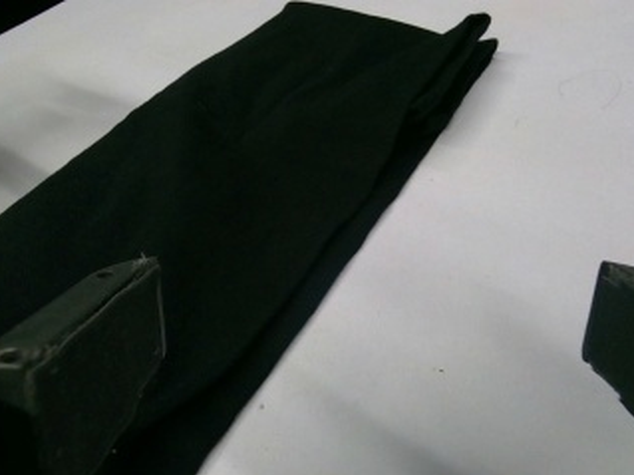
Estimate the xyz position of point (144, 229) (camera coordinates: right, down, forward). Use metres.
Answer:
(-0.092, -0.004, 0.233)

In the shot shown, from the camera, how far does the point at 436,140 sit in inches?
9.26

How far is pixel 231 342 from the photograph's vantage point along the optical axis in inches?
7.00

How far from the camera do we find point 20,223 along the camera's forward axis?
254 millimetres

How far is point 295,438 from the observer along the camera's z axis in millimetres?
150

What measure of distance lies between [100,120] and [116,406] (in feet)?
1.055

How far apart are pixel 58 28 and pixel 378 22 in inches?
16.19

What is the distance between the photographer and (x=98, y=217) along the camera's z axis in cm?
24.9

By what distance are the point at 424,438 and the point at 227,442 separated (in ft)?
0.227

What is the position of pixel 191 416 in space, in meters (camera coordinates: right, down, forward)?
(-0.047, 0.067, 0.162)

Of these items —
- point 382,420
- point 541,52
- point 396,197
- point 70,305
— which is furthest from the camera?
point 541,52

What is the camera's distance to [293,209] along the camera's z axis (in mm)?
219

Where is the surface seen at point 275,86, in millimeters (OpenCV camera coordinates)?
(-29, -106, 305)

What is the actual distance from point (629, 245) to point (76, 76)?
447mm

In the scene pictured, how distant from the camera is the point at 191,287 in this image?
0.658 feet

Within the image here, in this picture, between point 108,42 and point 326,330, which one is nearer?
point 326,330

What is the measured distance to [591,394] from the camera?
13.6 centimetres

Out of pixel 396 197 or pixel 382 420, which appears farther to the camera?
pixel 396 197

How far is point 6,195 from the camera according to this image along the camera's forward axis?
0.972 ft

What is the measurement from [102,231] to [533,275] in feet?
0.713

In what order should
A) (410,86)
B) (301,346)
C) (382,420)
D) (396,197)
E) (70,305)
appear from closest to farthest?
(70,305) < (382,420) < (301,346) < (396,197) < (410,86)

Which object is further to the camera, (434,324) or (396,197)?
(396,197)
